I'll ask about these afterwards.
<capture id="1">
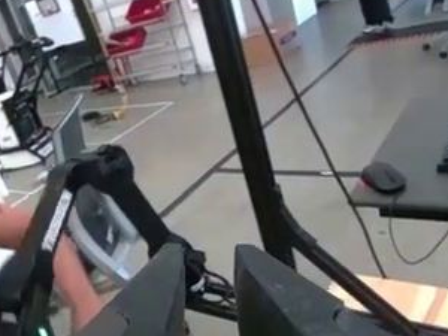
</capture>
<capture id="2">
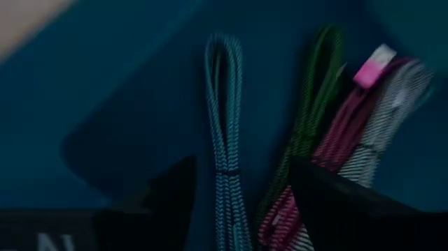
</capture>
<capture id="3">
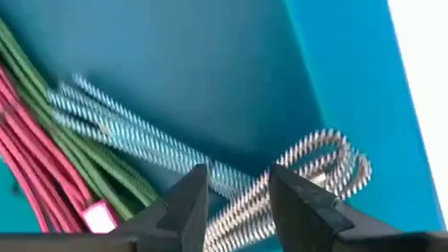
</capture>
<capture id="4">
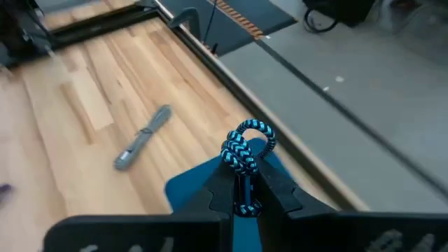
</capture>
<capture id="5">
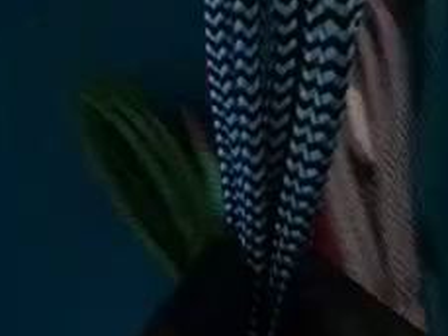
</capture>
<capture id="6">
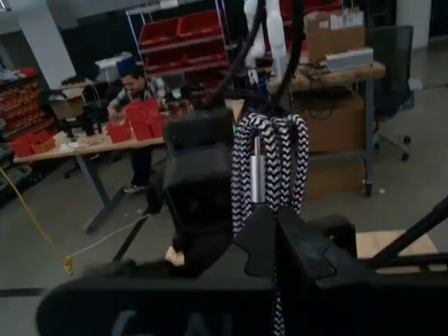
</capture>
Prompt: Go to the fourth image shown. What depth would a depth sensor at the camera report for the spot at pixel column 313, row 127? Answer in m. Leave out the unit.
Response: 1.57

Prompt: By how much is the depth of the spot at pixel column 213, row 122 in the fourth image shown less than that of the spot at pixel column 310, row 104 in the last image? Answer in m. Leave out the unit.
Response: 1.85

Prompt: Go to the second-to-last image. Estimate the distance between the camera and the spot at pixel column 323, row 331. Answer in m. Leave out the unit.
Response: 0.07

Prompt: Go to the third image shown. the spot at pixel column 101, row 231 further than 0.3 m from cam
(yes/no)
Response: no

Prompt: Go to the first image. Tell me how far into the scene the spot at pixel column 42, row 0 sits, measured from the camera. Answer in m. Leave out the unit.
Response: 5.49

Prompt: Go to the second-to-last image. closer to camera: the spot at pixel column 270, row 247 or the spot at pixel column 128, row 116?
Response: spot at pixel column 270, row 247

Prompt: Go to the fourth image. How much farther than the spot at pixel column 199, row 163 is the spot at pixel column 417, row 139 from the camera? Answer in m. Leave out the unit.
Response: 1.11

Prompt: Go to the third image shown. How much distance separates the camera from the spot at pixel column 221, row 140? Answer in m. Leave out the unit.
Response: 0.15

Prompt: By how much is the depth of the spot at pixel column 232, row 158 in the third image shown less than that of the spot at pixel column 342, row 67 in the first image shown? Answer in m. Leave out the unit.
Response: 4.81

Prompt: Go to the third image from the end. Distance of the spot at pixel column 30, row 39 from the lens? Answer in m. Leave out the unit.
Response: 0.57

